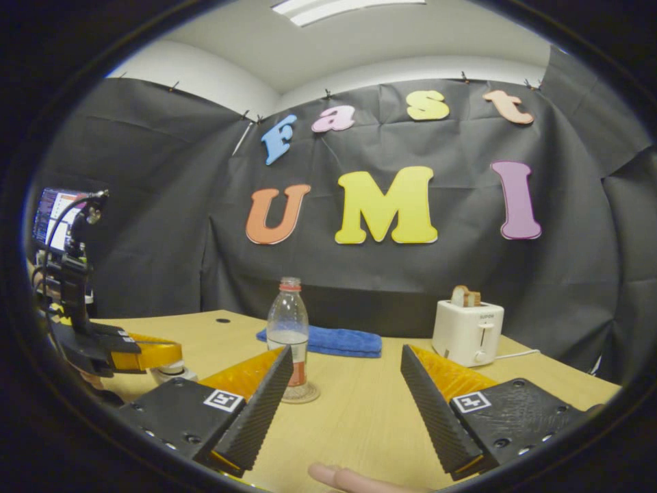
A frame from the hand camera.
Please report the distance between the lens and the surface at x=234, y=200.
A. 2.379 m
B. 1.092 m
B

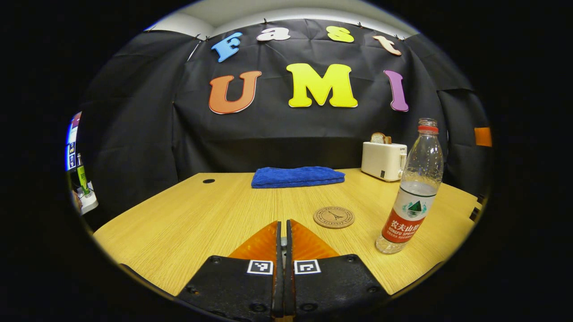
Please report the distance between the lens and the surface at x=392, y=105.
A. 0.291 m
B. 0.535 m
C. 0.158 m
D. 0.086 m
B

